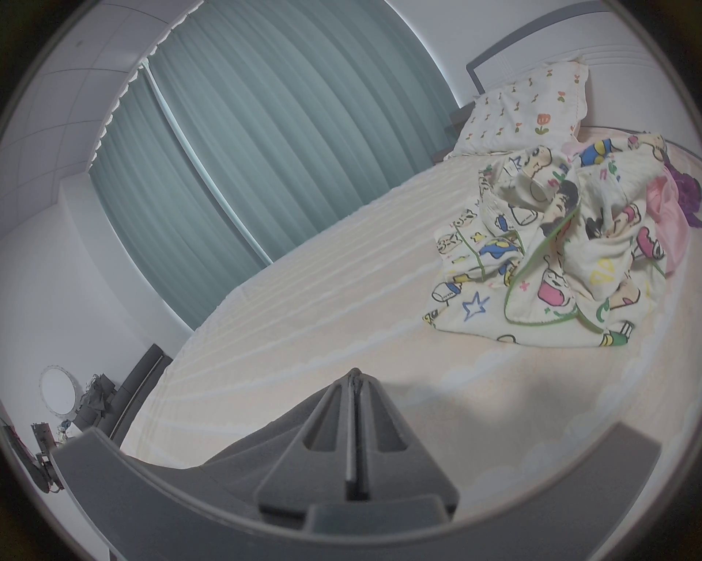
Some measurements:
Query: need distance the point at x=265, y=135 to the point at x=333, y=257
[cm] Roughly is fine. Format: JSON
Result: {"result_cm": 115}
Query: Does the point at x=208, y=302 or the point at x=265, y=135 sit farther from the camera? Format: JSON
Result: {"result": "point at x=208, y=302"}
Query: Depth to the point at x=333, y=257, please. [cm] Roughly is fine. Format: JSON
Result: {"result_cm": 52}
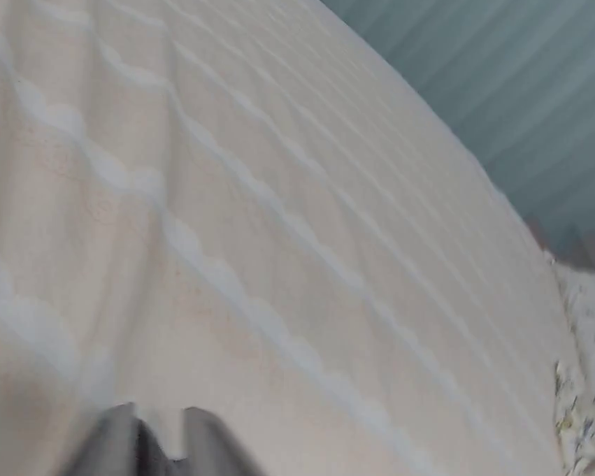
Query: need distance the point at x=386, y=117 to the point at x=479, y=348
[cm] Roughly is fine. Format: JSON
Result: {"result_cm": 37}
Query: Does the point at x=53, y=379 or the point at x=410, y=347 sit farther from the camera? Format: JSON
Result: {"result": "point at x=410, y=347"}
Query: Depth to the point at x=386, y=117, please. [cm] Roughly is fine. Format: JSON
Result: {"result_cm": 58}
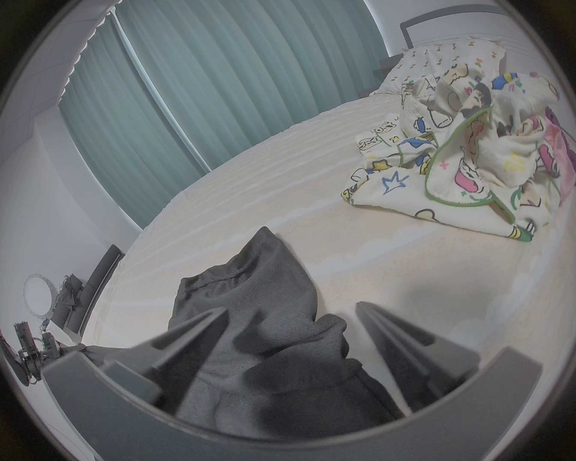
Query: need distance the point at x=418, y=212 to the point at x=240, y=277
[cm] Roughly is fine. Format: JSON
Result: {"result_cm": 15}
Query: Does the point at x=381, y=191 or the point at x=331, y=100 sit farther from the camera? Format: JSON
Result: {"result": "point at x=331, y=100"}
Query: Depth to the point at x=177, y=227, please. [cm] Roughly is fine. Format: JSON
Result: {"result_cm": 39}
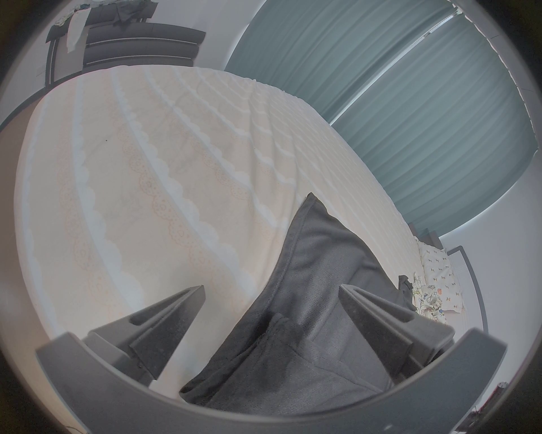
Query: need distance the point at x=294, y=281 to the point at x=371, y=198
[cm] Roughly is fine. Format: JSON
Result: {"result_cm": 58}
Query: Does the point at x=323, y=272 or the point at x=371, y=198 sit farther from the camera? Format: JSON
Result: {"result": "point at x=371, y=198"}
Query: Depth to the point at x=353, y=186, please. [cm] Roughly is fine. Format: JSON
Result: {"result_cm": 45}
